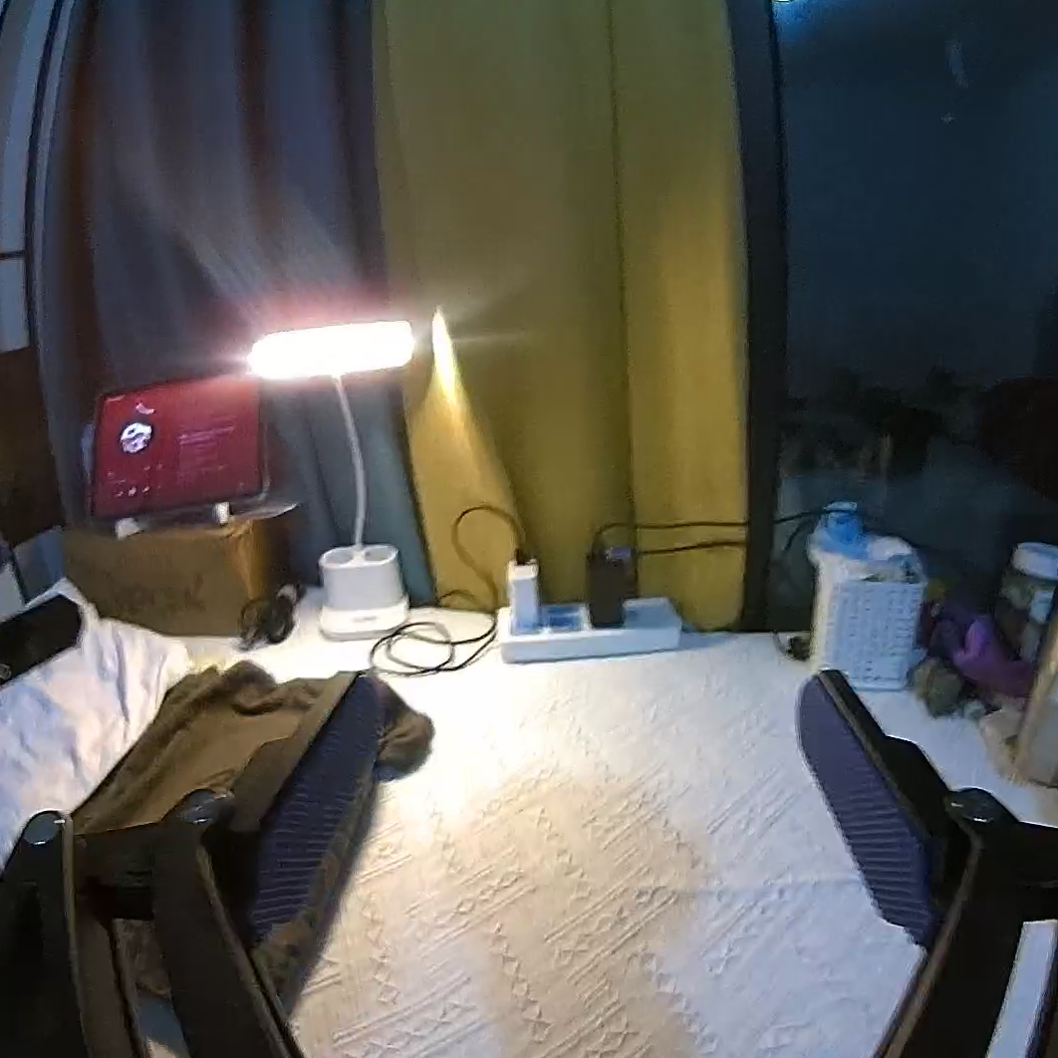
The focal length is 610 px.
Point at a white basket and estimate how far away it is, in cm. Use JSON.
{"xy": [863, 622], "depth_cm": 50.8}
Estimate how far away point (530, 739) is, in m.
0.497
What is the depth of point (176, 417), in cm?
60.4
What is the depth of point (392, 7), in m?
0.384
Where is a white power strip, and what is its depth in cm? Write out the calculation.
Position in the image: (564, 635)
Opposite edges: (497, 636), (681, 623)
Span in pixels = sqrt((681 - 497)**2 + (636 - 623)**2) = 184 px
Real span ~ 19.1 cm
Depth = focal length * real span / span in pixels = 610 * 19.1 / 184 = 63.3 cm
